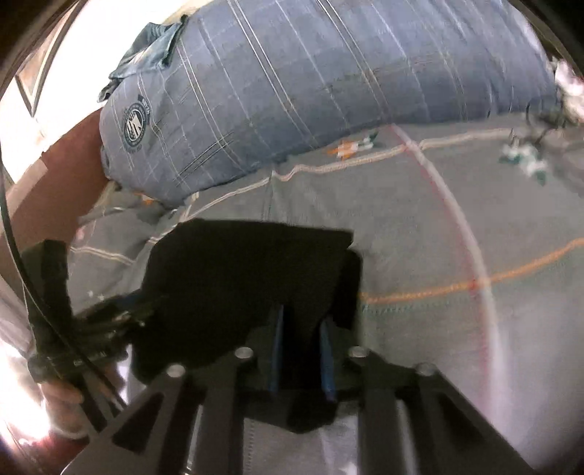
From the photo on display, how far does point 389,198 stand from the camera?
0.198 m

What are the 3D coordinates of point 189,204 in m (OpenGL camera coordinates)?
(-0.244, 0.105, -0.462)

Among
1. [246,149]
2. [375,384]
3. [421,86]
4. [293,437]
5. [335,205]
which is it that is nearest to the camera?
[375,384]

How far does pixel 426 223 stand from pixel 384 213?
1.60 inches

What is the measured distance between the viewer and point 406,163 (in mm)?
220

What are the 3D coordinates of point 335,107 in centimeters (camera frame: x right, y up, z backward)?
(6.7, 24.8, -33.0)

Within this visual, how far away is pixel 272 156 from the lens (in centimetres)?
41.8

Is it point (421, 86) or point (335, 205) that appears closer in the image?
point (335, 205)

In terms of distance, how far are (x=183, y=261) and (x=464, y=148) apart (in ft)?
1.067

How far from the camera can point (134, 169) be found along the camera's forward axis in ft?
1.575

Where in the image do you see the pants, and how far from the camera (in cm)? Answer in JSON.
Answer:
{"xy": [241, 285], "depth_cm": 15.1}

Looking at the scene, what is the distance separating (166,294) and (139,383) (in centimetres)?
17.4

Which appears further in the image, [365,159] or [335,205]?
[365,159]

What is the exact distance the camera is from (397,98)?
0.954 feet

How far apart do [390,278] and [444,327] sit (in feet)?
0.180

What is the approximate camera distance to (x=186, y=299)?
154 mm

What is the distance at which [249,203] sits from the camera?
31.7cm

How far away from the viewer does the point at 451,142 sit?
211 millimetres
